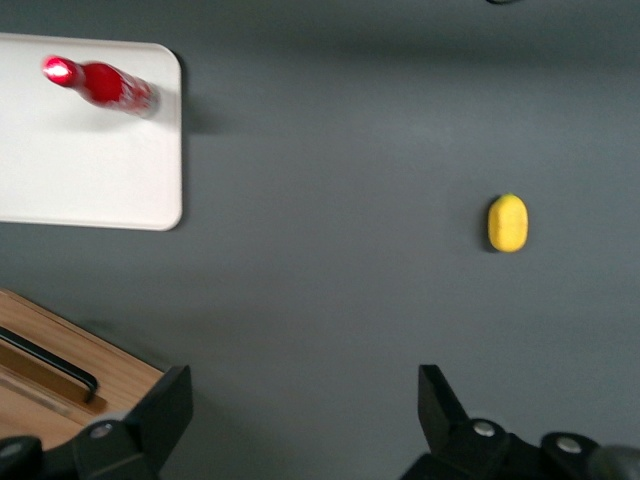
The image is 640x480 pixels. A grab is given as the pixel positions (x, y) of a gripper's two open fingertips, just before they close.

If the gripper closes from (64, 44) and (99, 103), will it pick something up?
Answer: Yes

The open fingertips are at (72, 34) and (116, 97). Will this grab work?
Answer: No

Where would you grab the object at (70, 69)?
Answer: [[74, 40], [92, 111]]

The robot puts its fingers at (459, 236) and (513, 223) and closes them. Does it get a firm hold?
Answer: No

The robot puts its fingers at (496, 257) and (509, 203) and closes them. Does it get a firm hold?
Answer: No

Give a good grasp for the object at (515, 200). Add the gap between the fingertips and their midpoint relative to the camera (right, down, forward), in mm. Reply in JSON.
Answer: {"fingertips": [[474, 222], [530, 216]], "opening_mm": 86, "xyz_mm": [270, -32, 581]}

